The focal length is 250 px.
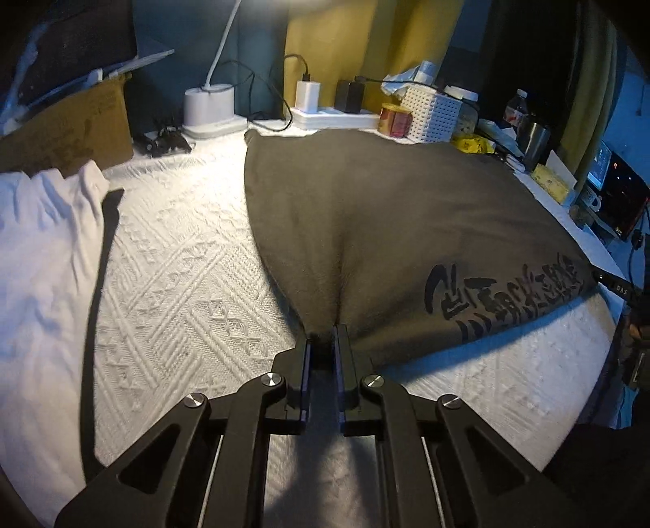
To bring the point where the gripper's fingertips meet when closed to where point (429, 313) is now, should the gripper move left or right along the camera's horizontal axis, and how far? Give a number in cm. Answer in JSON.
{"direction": "right", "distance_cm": 7.3}

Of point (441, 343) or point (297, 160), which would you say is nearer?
point (441, 343)

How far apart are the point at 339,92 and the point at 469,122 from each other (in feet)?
0.937

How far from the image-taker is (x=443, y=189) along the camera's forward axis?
0.922ft

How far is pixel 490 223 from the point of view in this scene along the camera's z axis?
0.255 metres

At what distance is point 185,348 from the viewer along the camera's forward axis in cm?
13.0

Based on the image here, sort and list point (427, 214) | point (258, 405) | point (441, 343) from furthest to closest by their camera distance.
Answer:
point (427, 214)
point (441, 343)
point (258, 405)

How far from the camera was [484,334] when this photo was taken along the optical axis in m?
0.157

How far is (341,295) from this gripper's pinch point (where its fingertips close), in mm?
29

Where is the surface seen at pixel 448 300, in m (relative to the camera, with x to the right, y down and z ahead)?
(0.095, 0.026, 0.169)

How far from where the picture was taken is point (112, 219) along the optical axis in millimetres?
179

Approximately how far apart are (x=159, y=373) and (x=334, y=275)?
0.419ft

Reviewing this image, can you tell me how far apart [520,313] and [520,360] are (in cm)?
4.4

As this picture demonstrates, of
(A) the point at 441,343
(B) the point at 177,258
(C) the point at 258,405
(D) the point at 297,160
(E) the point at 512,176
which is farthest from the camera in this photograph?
(E) the point at 512,176

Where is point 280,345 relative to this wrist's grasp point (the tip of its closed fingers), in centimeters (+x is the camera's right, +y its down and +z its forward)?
(-2.5, 1.2, 0.8)

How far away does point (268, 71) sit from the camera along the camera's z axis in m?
0.341

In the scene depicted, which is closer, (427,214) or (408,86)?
(427,214)

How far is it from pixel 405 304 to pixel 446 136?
1.447 ft

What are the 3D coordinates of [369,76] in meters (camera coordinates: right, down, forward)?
(0.093, -0.386, 0.391)

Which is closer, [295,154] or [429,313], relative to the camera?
[429,313]

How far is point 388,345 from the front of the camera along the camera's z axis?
0.447 feet

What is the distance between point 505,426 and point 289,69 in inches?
21.96

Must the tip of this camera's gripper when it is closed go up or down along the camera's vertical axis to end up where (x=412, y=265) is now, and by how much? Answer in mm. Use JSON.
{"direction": "up", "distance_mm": 35}

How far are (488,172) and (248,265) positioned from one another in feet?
1.505

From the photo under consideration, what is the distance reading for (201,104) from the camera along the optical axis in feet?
1.007

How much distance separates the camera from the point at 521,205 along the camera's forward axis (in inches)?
12.30

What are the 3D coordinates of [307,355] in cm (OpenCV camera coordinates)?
(-0.7, 3.7, 9.7)
